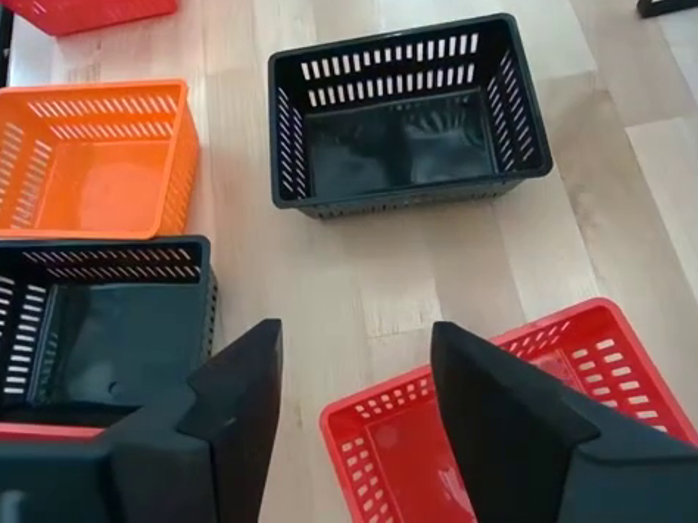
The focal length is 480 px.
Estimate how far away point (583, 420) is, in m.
0.06
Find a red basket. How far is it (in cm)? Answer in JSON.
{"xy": [380, 426], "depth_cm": 29.0}
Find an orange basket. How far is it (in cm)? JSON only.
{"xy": [83, 170], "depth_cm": 38.8}
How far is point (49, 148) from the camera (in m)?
0.39
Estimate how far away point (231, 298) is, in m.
0.33
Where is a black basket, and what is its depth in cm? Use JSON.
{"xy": [407, 120], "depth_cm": 34.8}
